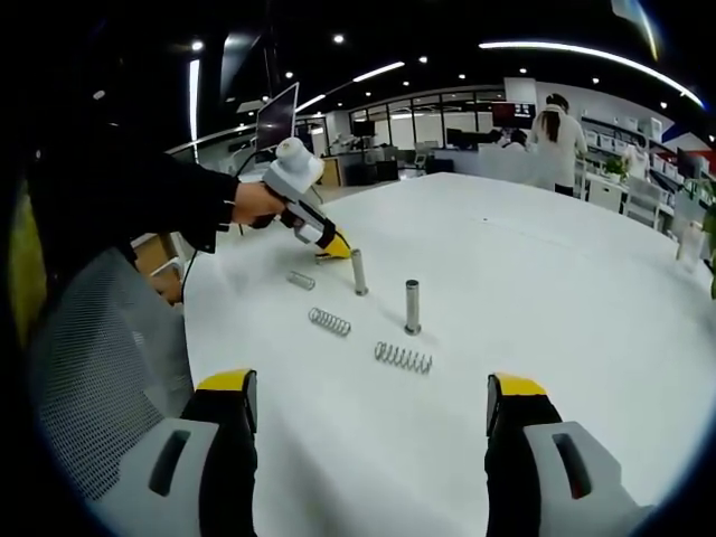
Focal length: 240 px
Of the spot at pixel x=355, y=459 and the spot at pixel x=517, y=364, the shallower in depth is the spot at pixel x=355, y=459.
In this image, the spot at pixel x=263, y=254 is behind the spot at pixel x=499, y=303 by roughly 211 millimetres.
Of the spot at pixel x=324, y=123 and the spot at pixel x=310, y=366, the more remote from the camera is the spot at pixel x=324, y=123.
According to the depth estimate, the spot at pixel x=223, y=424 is 60 millimetres from the camera.
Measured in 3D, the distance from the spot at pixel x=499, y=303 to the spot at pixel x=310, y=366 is 217 millimetres.
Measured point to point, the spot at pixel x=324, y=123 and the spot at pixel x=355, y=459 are 6725 millimetres apart.
